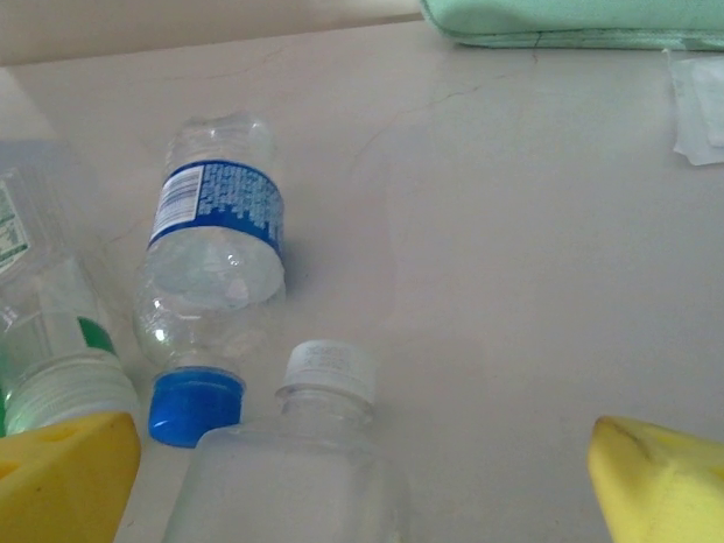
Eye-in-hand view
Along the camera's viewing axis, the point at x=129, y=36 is 49.7 centimetres out.
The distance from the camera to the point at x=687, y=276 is 18.1 centimetres.
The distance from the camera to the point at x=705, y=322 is 16.8 centimetres.
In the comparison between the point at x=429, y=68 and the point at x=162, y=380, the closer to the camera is the point at x=162, y=380.
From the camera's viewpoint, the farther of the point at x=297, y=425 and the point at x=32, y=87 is the point at x=32, y=87.
